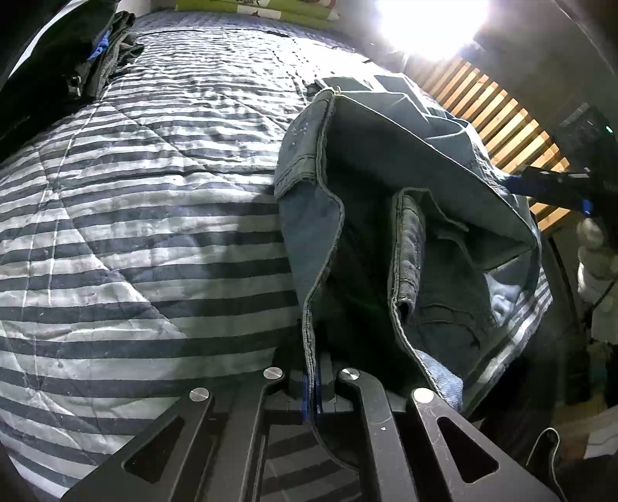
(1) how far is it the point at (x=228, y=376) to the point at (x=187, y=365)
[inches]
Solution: approximately 1.0 inches
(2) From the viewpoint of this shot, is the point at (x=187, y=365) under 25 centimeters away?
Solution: yes
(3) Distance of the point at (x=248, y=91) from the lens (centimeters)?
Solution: approximately 28.5 centimeters
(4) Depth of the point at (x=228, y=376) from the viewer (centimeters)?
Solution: approximately 12.1 centimeters
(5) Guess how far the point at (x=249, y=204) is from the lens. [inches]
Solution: approximately 7.1 inches
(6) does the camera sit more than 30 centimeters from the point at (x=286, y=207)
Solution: no
